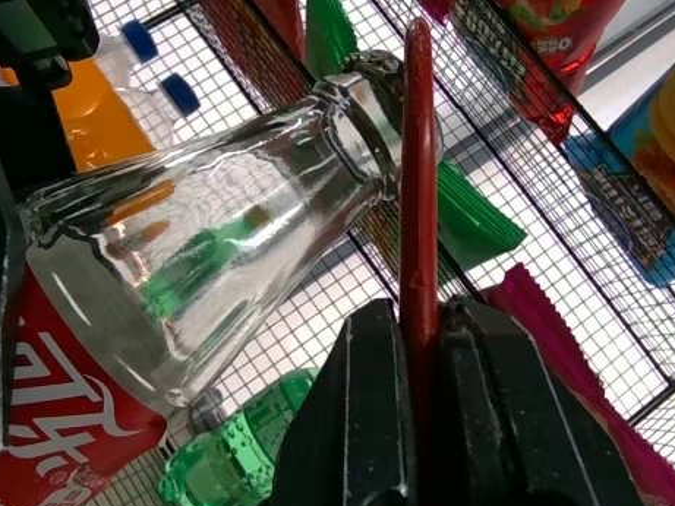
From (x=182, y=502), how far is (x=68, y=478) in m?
0.28

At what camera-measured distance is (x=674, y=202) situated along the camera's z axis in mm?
347

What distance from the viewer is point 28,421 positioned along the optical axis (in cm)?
8.9

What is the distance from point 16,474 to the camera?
0.09 meters

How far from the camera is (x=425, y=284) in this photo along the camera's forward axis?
8.4 cm

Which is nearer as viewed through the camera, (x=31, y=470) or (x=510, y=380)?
(x=510, y=380)

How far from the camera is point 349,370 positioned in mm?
72

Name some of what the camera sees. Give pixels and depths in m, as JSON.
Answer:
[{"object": "opener", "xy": [418, 186], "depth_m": 0.087}]

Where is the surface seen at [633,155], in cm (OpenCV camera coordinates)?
(18.4, -6.1, 35.5)

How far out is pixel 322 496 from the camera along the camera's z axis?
0.06 m

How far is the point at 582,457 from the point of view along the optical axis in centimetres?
6.2

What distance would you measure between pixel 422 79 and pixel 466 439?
58mm

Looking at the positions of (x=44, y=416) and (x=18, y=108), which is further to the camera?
(x=18, y=108)

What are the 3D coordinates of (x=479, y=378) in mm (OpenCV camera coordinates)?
(18, 16, 72)

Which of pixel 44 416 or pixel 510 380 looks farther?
pixel 44 416

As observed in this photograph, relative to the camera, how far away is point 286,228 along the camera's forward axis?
0.11 metres

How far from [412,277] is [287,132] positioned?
0.04 metres

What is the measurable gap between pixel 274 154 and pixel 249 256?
0.069 ft
